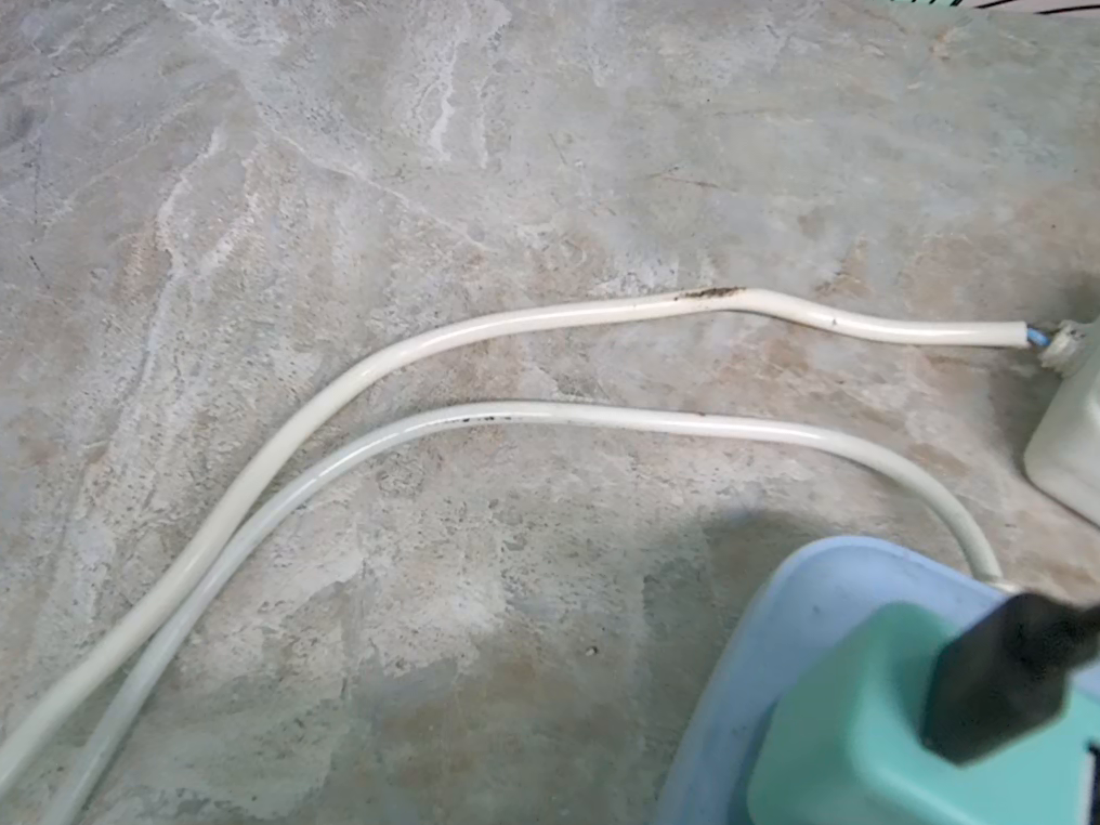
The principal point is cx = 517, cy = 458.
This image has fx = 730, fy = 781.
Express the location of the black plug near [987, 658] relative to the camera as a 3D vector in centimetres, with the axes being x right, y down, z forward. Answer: (5.0, 1.8, 7.6)
